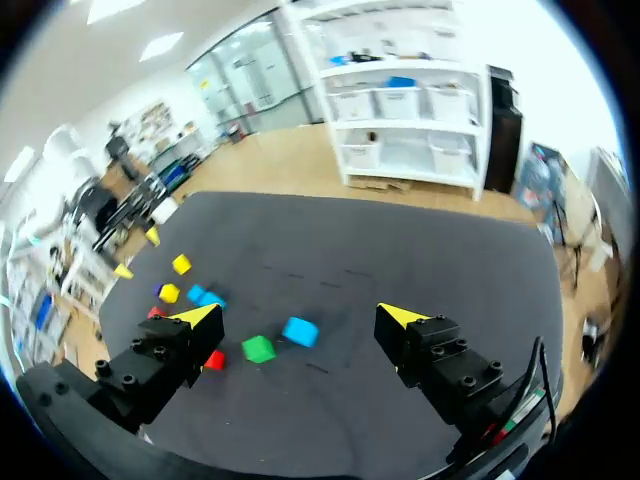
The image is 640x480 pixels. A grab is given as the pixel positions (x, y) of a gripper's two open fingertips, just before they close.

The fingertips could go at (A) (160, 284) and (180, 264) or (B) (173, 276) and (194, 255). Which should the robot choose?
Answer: B

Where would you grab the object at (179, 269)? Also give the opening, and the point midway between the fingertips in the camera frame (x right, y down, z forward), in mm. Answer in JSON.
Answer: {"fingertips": [[176, 273], [190, 258]], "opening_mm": 56, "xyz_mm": [-309, 86, 467]}

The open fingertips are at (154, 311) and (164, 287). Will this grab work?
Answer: No

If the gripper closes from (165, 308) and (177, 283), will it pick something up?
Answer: Yes

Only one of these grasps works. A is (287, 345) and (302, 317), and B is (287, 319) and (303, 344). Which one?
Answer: A

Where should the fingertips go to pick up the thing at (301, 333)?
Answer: [[289, 354], [318, 314]]

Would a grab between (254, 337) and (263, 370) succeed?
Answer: Yes

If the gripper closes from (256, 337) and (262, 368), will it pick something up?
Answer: Yes

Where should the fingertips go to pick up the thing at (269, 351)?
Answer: [[256, 331], [259, 375]]

